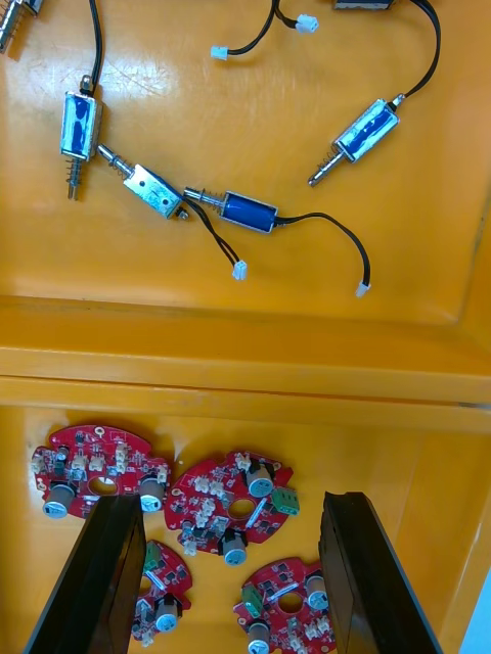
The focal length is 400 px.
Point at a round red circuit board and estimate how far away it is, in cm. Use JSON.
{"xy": [120, 462], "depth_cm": 25.8}
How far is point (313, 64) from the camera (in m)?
0.208
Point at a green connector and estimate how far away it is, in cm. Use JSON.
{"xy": [283, 501], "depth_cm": 27.2}
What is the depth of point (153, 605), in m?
0.303
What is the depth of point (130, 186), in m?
0.212
